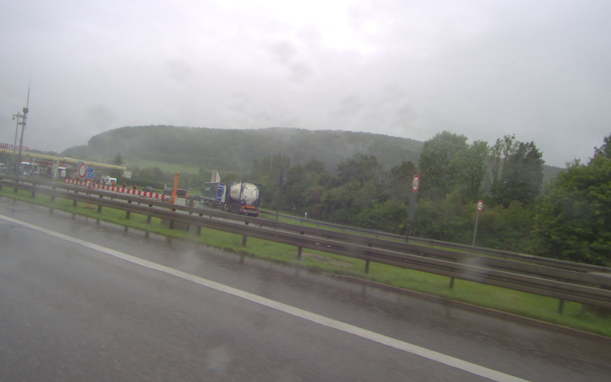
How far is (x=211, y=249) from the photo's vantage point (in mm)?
10407

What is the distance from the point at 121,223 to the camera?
12.9 metres

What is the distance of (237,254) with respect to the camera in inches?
389

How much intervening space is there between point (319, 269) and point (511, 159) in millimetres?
75229

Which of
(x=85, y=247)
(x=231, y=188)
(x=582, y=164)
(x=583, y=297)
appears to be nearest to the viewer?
(x=583, y=297)

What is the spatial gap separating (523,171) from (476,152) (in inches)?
415

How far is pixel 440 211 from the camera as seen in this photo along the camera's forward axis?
61644mm

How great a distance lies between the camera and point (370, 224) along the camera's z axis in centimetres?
7192

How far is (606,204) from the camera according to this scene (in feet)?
63.5

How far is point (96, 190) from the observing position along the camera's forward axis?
17481mm

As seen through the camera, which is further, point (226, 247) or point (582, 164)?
point (582, 164)

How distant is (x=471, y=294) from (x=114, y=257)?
731cm

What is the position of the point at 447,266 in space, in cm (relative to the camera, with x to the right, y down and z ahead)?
(303, 155, 758)

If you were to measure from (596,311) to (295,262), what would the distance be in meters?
6.43

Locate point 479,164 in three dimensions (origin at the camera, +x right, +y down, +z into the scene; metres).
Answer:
(36.96, -5.30, 75.81)

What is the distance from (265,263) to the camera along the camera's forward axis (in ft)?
30.4

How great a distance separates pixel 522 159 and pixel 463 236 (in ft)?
82.6

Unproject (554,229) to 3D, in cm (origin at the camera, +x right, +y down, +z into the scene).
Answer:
(1485, 222, 2109)

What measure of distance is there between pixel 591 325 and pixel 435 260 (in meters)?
2.80

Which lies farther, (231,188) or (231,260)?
(231,188)

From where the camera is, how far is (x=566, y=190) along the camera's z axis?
2128 cm

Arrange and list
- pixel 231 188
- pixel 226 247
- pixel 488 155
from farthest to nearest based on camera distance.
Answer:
pixel 488 155
pixel 231 188
pixel 226 247

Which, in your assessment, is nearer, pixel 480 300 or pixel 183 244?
pixel 480 300
